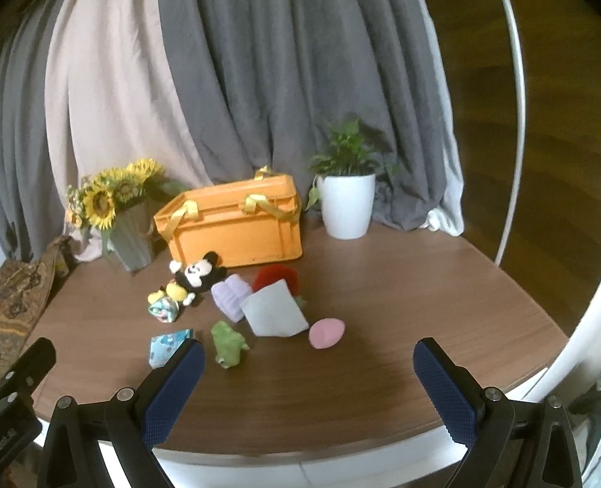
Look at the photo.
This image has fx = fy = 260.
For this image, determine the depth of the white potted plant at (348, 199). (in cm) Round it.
54 centimeters.
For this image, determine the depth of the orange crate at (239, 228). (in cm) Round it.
48 centimeters.
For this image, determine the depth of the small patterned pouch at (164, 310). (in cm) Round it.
37 centimeters.
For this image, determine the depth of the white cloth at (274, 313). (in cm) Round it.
34 centimeters.
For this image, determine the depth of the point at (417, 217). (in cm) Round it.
58 centimeters.
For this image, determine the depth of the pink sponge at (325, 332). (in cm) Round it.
31 centimeters.
